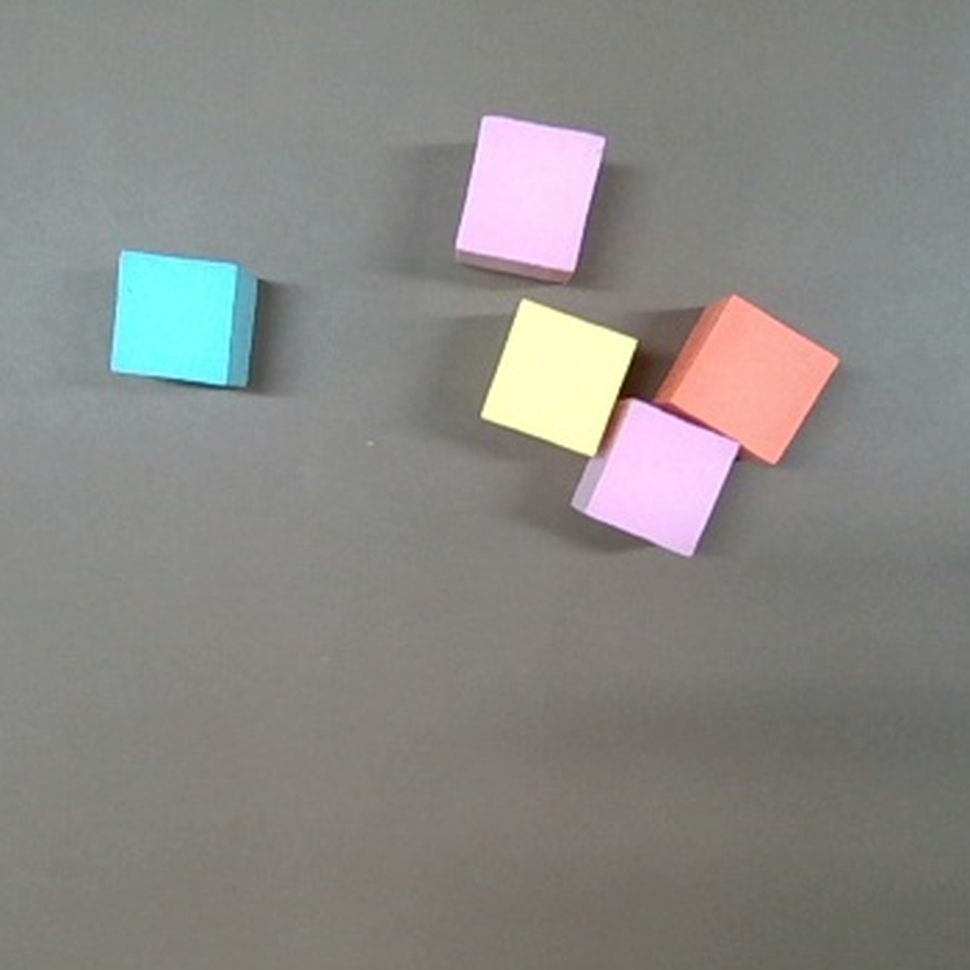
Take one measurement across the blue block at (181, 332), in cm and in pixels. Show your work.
True span ~ 6.0 cm
Endpoints: (176, 380), (190, 257)
Span in pixels = sqrt((190 - 176)**2 + (380 - 257)**2) = 124 px
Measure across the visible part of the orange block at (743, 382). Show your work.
True span ~ 6.0 cm
Endpoints: (717, 429), (779, 321)
Span in pixels = sqrt((779 - 717)**2 + (429 - 321)**2) = 125 px
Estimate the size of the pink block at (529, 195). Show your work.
True span ~ 6.9 cm
Endpoints: (514, 271), (545, 125)
Span in pixels = sqrt((545 - 514)**2 + (271 - 125)**2) = 149 px
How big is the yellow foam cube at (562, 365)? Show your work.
True span ~ 6.0 cm
Endpoints: (538, 435), (579, 318)
Span in pixels = sqrt((579 - 538)**2 + (435 - 318)**2) = 124 px
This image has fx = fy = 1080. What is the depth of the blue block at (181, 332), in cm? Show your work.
Depth = focal length * true span / span in pixels = 1080 * 6.0 / 124 = 52.3 cm
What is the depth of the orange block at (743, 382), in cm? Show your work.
Depth = focal length * true span / span in pixels = 1080 * 6.0 / 125 = 51.8 cm
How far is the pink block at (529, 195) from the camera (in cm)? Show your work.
Depth = focal length * true span / span in pixels = 1080 * 6.9 / 149 = 50.0 cm
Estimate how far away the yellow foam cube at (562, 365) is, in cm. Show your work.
Depth = focal length * true span / span in pixels = 1080 * 6.0 / 124 = 52.3 cm
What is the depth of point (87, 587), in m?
0.62
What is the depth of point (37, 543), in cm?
61.9
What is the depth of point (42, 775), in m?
0.65
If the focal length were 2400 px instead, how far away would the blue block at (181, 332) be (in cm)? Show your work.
Depth = focal length * true span / span in pixels = 2400 * 6.0 / 124 = 116.1 cm
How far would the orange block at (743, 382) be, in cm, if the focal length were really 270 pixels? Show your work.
Depth = focal length * true span / span in pixels = 270 * 6.0 / 125 = 13.0 cm
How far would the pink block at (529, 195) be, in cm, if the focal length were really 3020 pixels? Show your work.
Depth = focal length * true span / span in pixels = 3020 * 6.9 / 149 = 139.9 cm
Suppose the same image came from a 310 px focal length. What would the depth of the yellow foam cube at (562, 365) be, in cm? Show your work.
Depth = focal length * true span / span in pixels = 310 * 6.0 / 124 = 15.0 cm
